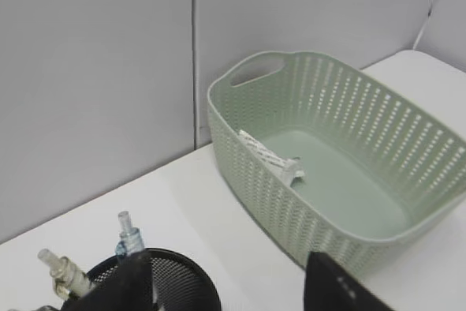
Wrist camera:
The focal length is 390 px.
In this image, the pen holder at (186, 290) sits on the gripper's left.
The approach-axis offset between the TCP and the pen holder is 9.3 centimeters.
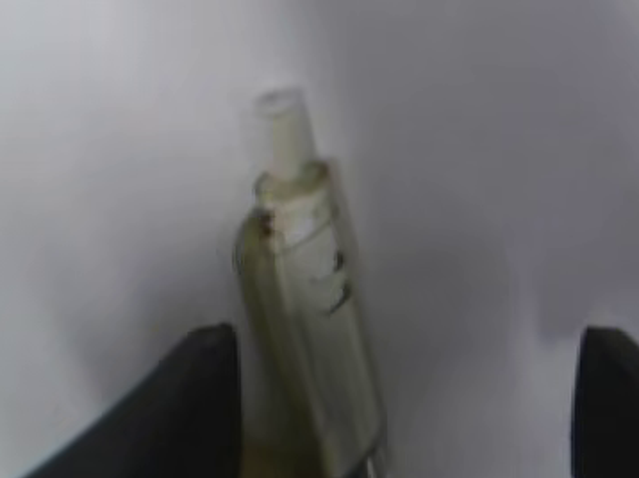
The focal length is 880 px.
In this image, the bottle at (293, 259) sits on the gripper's left.
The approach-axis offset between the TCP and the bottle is 1.1 centimeters.
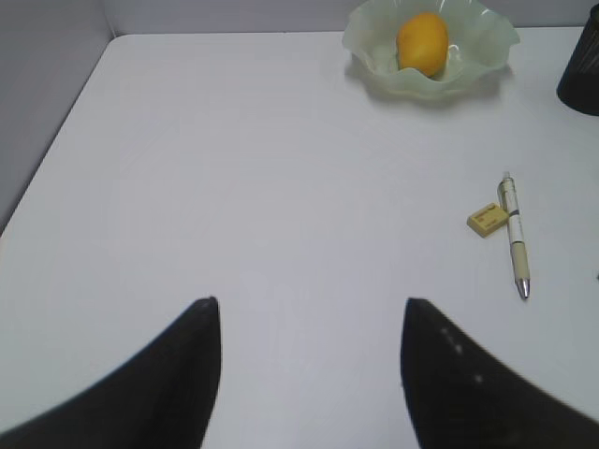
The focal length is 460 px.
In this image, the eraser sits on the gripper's right.
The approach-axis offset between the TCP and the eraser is 29.8 centimeters.
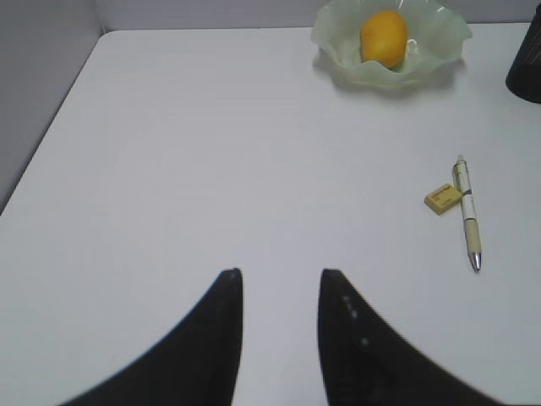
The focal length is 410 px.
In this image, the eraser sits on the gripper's right.
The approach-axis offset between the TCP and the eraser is 29.5 centimeters.
